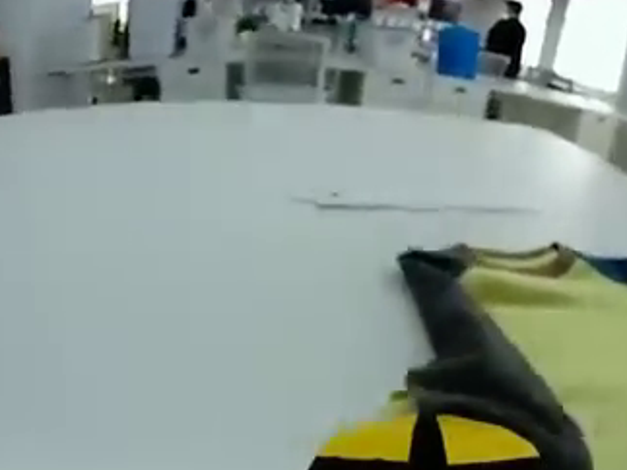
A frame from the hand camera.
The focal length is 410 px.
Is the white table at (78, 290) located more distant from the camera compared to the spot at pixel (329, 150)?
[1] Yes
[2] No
2
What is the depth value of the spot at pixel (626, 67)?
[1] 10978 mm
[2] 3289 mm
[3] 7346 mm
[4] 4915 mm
2
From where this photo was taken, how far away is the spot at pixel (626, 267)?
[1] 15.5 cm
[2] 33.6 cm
2
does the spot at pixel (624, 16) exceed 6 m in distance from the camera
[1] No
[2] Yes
1
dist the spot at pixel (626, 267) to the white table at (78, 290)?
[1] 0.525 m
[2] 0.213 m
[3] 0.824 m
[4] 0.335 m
1
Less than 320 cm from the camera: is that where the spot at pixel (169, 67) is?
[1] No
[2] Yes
2
